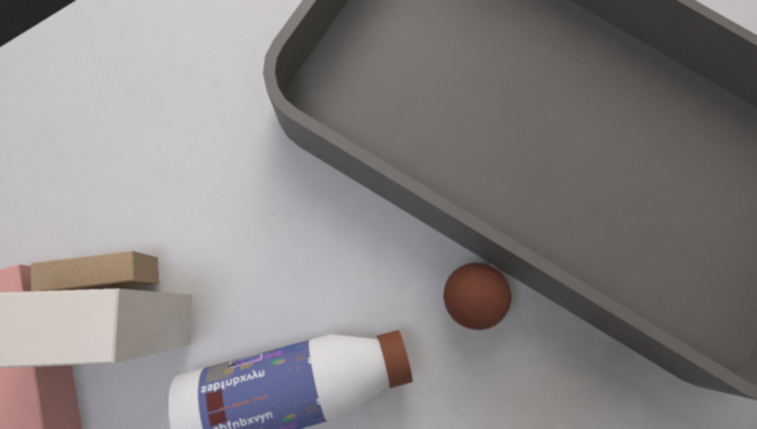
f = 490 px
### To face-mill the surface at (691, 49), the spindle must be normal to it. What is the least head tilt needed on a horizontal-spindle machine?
0 deg

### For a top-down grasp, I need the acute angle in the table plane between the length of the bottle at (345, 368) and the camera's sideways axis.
14 deg

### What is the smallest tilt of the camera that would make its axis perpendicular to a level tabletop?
11 deg

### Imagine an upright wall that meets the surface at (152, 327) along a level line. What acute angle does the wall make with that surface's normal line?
90 deg

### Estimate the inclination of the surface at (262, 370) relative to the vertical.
50 deg

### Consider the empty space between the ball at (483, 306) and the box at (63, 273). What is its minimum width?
6.8 inches

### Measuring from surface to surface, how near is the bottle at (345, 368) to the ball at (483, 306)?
1.2 inches

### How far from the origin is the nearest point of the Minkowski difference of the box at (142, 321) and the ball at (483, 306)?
6.0 inches

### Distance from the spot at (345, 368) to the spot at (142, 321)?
4.0 inches

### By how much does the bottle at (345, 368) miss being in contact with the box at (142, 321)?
0.6 inches

